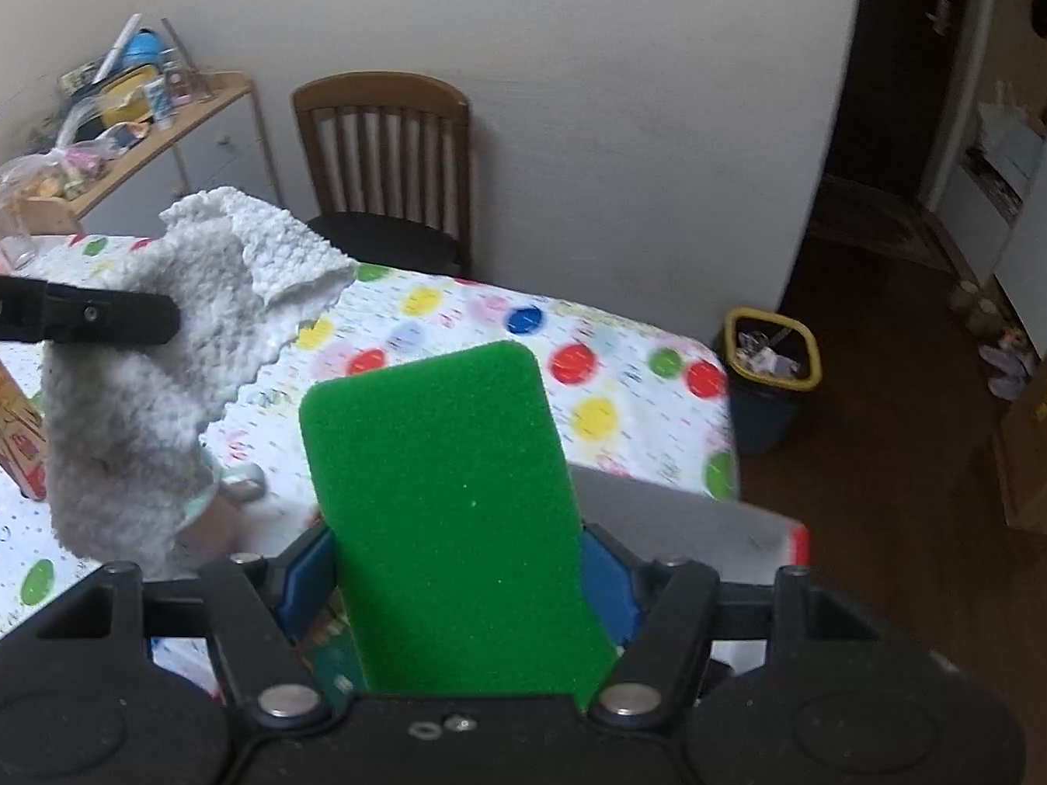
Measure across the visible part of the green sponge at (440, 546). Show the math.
Physical size ~ 6.2 cm
Edges: (339, 572), (577, 511)
Size in the image = sqrt((577 - 339)**2 + (572 - 511)**2) = 246 px
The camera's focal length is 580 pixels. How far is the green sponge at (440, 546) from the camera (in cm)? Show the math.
Depth = focal length * physical size / size in the image = 580 * 6.2 / 246 = 14.6 cm
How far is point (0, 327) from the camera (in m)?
0.105
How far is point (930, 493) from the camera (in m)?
1.142
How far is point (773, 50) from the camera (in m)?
0.797
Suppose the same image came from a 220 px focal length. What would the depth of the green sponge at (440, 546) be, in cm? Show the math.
Depth = focal length * physical size / size in the image = 220 * 6.2 / 246 = 5.5 cm
